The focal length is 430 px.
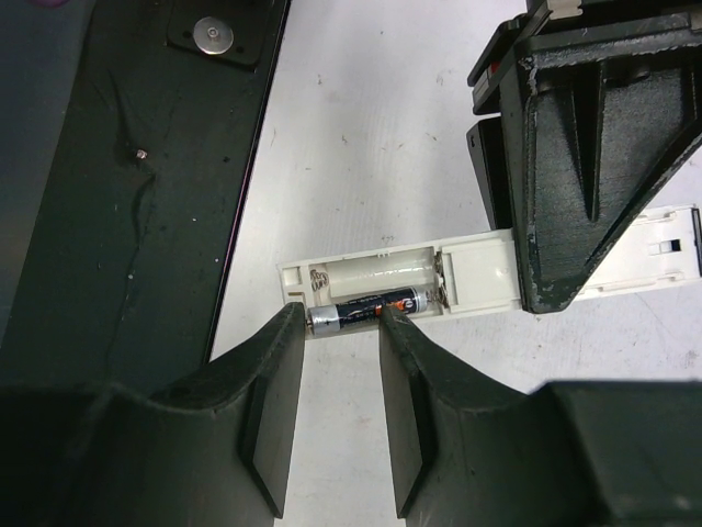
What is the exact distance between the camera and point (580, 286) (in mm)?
143

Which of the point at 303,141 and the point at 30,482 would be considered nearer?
the point at 30,482

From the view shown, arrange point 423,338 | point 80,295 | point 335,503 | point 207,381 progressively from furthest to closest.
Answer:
point 335,503 → point 80,295 → point 423,338 → point 207,381

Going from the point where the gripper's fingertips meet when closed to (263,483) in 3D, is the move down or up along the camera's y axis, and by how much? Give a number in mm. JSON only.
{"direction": "down", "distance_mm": 22}

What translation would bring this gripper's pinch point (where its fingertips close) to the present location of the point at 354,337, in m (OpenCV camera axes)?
(0.008, 0.041, 0.193)

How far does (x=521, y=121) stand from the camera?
0.132 m

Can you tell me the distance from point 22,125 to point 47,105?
0.022m

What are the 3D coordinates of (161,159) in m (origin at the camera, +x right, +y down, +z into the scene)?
(-0.139, -0.076, 0.319)

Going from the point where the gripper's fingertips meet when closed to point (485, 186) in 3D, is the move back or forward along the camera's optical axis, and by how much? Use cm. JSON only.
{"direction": "forward", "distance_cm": 2.8}

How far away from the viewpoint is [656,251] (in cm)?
14.8

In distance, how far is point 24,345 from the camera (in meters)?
0.291

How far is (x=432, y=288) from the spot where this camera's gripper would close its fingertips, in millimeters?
35

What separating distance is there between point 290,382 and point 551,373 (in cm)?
33.3

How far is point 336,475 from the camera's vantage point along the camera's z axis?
332 millimetres

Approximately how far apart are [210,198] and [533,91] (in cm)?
25.5

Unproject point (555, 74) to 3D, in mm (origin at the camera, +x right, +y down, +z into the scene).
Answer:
(62, -56, 128)

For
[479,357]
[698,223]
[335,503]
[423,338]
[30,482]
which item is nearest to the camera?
[30,482]

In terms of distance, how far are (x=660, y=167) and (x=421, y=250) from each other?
0.080 metres

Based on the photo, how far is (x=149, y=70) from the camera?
12.63 inches

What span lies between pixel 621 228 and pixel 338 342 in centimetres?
23.4

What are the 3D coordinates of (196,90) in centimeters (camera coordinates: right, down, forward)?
(-11.6, -13.1, 32.8)

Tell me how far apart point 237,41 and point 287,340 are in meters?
0.302

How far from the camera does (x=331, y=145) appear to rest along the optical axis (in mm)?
349

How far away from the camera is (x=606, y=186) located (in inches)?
5.47

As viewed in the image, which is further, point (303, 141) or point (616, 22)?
point (303, 141)

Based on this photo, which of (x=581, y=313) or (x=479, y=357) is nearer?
(x=479, y=357)

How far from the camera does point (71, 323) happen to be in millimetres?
298
